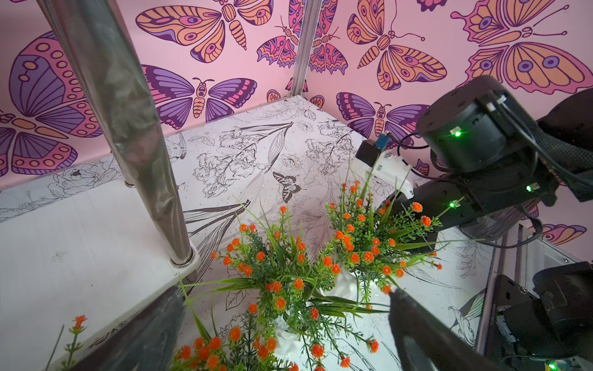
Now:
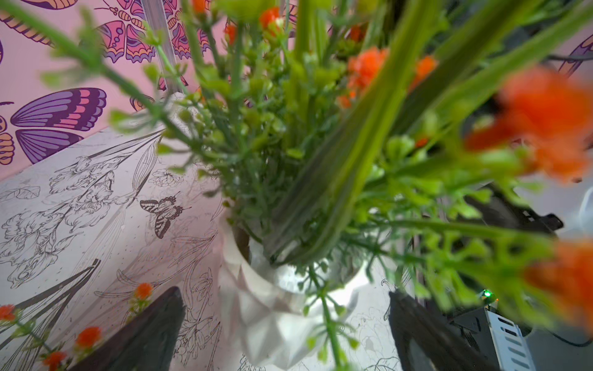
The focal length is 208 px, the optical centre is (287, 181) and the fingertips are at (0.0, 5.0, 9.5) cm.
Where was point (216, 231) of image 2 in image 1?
[322, 213]
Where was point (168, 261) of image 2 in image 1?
[290, 220]
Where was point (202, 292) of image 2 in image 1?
[312, 250]
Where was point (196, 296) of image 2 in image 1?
[308, 250]
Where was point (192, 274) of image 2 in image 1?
[305, 235]
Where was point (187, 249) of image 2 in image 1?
[302, 217]
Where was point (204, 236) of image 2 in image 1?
[314, 214]
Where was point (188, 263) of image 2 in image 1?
[303, 227]
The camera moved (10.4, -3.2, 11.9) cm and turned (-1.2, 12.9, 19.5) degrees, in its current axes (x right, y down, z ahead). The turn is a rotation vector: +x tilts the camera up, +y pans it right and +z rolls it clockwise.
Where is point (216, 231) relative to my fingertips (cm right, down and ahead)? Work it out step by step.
In image 1: (322, 213)
Lens distortion: small
Without the rotation = (322, 213) rotated by (1.2, -12.9, -19.5) degrees = (283, 203)
Parallax in x = 283 - 216 = 67 px
Pixels from centre = 283 - 287 = -4 px
Depth = (focal length * move right - pixels from centre * move ahead) / parallax = (208 * 10.4 - (-4) * 11.9) / 67 = (2163.2 - (-47.6)) / 67 = 2210.8 / 67 = 33.0 cm
Right of the camera: about -11.2 cm
Down from the camera: about 7.4 cm
From the fingertips = (right, down, depth) - fingertips = (-11.2, 7.4, 33.0) - (0.0, 5.0, 9.5) = (-11.2, 2.4, 23.5) cm
Is that point where the fingertips would close? no
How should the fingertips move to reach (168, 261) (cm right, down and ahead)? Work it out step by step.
In image 1: (290, 220)
Lens distortion: small
Without the rotation = (290, 220) rotated by (1.2, -12.9, -19.5) degrees = (256, 221)
Parallax in x = 256 - 168 = 88 px
Pixels from centre = 256 - 287 = -31 px
Depth = (focal length * move right - pixels from centre * move ahead) / parallax = (208 * 10.4 - (-31) * 11.9) / 88 = (2163.2 - (-368.9)) / 88 = 2532.1 / 88 = 28.8 cm
Right of the camera: about -16.4 cm
Down from the camera: about 10.4 cm
From the fingertips = (right, down, depth) - fingertips = (-16.4, 10.4, 28.8) - (0.0, 5.0, 9.5) = (-16.4, 5.4, 19.3) cm
Is that point where the fingertips would close? no
